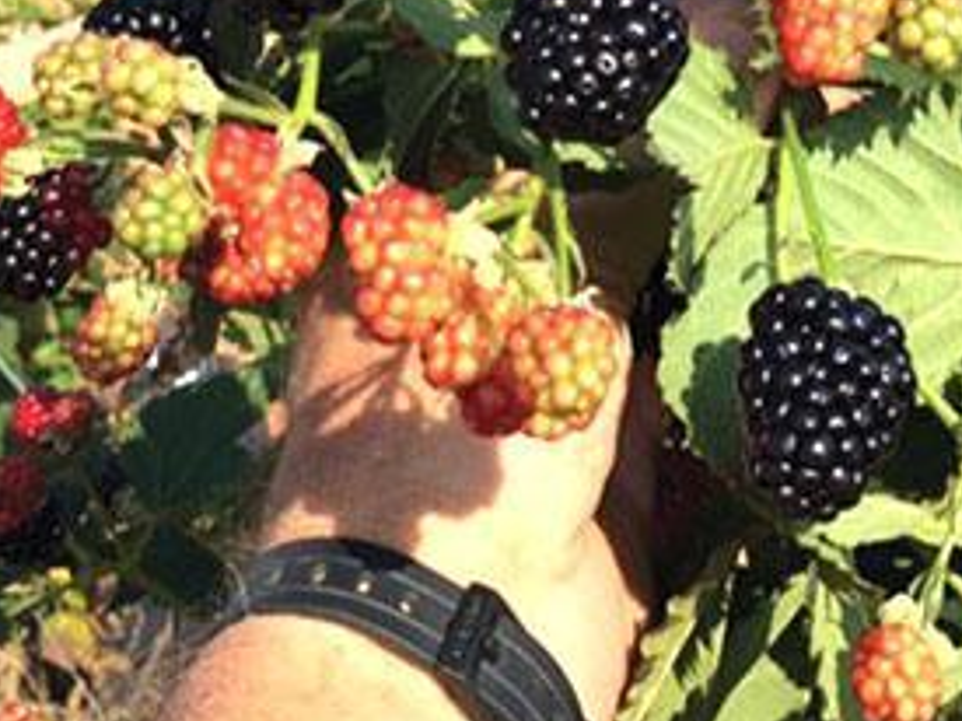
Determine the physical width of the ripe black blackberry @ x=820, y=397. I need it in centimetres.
The ripe black blackberry @ x=820, y=397: about 2.3 cm.
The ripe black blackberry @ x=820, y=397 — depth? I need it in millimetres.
Somewhere near 384 mm.
